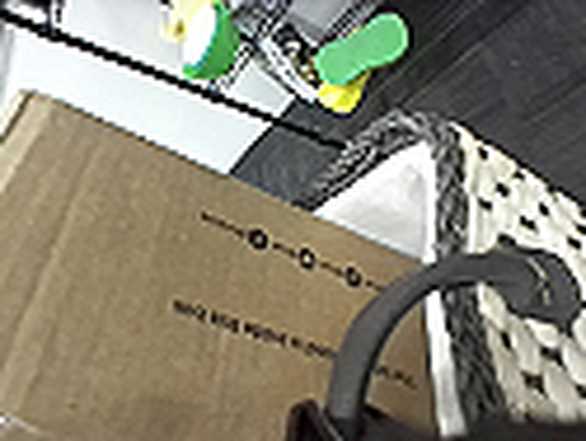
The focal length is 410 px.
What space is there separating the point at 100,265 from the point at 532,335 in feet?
0.55

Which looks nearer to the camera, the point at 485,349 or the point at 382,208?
the point at 485,349

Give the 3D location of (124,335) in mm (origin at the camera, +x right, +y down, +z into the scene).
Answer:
(-62, 42, 145)

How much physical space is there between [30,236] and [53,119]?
0.179 feet

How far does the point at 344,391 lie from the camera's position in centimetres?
11.1

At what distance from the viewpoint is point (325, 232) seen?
0.22m

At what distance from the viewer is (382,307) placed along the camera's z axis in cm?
12.2

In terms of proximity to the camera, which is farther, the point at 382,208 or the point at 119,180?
the point at 382,208

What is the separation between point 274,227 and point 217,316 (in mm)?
54

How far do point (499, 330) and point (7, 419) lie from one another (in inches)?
6.59

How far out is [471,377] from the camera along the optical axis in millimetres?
139

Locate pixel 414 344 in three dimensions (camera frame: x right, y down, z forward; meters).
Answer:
(0.061, 0.062, 0.209)

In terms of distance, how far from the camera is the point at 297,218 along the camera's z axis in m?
0.21

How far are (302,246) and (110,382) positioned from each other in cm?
10.4

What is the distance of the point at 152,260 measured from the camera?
0.16 m

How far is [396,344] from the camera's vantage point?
20.3 cm

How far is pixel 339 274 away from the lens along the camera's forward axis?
206 millimetres

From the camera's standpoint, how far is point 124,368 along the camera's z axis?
14.0cm

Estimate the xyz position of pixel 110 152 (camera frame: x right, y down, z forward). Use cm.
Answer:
(-8.0, -3.0, 17.4)

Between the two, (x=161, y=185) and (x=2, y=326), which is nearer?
(x=2, y=326)

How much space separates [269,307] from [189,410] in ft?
0.17
